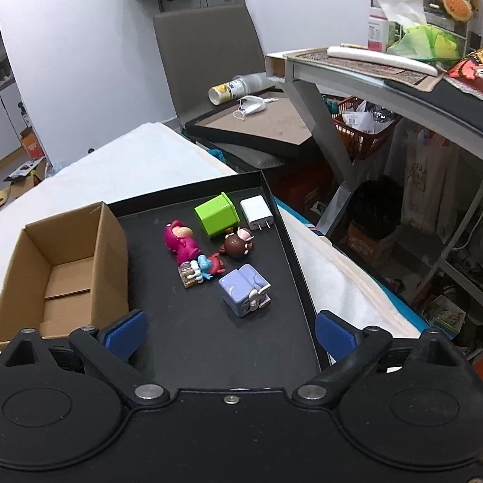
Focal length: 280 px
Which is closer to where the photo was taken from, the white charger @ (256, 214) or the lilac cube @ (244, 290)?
the lilac cube

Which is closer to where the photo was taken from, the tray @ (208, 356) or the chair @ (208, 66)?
the tray

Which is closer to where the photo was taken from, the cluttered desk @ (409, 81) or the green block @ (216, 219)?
the cluttered desk

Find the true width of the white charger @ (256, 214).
3.9 cm

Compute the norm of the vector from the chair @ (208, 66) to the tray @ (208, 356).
87.9 cm

